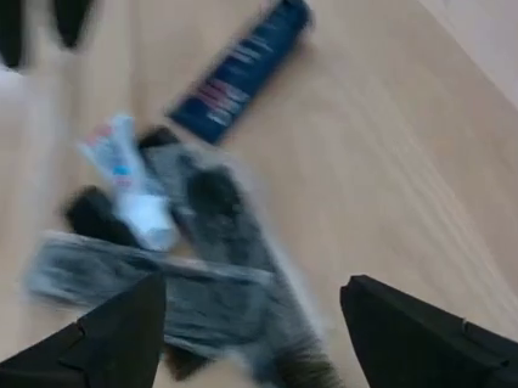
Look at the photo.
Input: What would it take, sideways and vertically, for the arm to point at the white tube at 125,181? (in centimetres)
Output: left 5.7 centimetres and up 0.3 centimetres
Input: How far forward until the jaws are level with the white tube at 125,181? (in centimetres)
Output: 10.4 centimetres
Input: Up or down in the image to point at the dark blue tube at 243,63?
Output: up
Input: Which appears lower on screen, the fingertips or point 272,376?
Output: point 272,376
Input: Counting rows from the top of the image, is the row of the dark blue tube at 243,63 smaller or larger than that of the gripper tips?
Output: smaller
